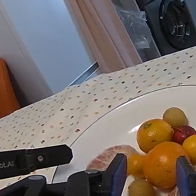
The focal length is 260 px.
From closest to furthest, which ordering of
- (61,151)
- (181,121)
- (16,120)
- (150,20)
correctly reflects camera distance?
(61,151) → (181,121) → (16,120) → (150,20)

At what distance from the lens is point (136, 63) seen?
1.44 meters

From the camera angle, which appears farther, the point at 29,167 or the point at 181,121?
the point at 181,121

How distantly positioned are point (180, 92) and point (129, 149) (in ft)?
0.29

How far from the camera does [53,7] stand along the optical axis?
1197 millimetres

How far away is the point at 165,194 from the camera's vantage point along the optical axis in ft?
0.66

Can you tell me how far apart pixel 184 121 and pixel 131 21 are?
1.34 meters

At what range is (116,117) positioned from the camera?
32.2 centimetres

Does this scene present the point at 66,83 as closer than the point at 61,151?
No

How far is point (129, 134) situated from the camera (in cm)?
30.8

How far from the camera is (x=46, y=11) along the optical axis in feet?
3.83

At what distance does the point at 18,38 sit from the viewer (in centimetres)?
109.3

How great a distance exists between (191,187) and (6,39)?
1203 mm

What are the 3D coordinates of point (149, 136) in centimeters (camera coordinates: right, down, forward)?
(5.0, 3.9, 25.2)

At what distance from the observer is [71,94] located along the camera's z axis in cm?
56.0

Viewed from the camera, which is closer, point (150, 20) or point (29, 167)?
point (29, 167)

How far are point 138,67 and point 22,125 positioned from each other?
0.30 metres

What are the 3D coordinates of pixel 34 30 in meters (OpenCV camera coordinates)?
(-0.298, -0.303, 1.128)

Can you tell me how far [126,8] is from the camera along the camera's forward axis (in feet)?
5.34

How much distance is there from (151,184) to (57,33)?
110.4cm

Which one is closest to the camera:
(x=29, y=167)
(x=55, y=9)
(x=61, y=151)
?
(x=29, y=167)

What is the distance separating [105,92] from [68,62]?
0.78 meters

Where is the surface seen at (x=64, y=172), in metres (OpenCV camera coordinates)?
(-0.039, 0.081, 0.274)
